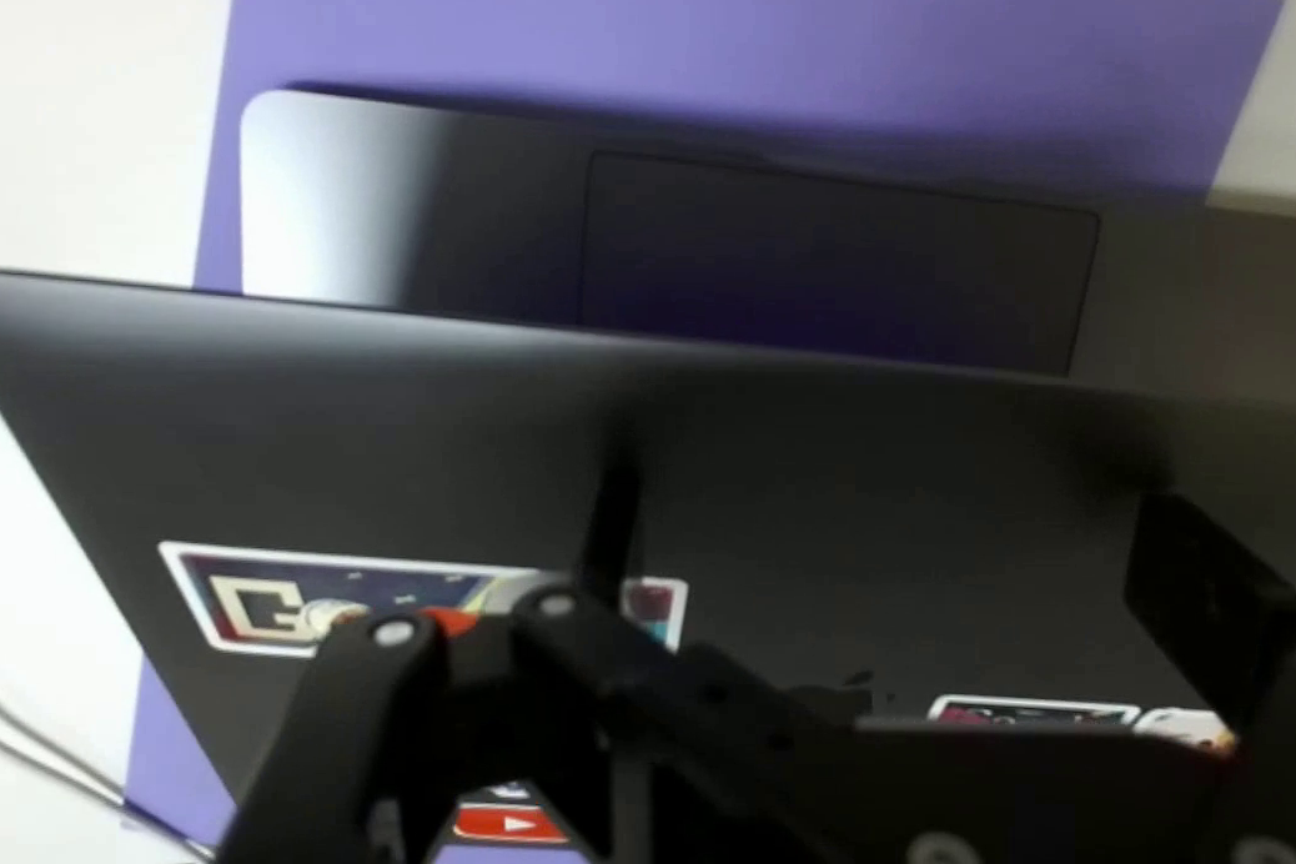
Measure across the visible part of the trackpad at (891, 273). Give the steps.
True span ≈ 13.7 cm
Edges: (584, 238), (1082, 295)
Span in pixels = √((1082 - 584)² + (295 - 238)²) = 501 px
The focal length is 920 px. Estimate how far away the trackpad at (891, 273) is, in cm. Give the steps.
Depth = focal length × true span / span in pixels = 920 × 13.7 / 501 = 25.2 cm
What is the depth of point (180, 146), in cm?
23.0
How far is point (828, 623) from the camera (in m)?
0.176
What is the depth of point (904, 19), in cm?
23.7
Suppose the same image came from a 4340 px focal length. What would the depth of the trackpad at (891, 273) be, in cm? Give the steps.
Depth = focal length × true span / span in pixels = 4340 × 13.7 / 501 = 118.7 cm
